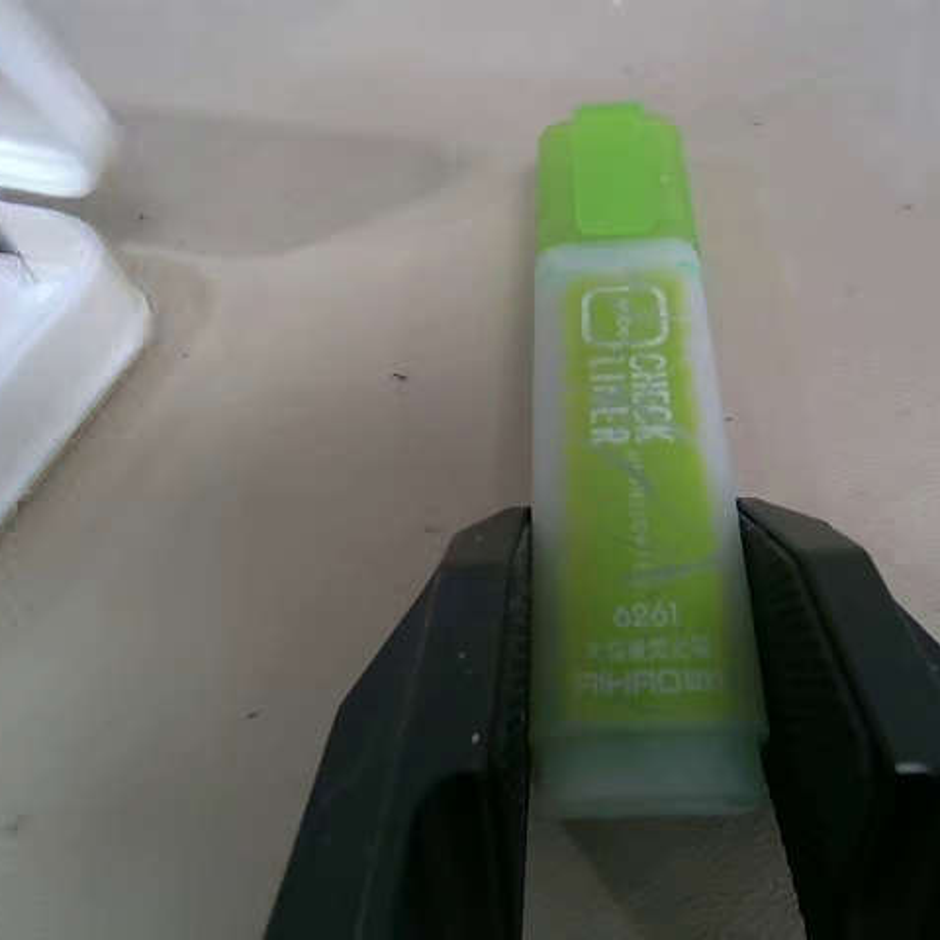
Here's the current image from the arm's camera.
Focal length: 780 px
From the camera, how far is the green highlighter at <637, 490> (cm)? 8.7
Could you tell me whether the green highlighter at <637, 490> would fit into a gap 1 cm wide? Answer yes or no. no
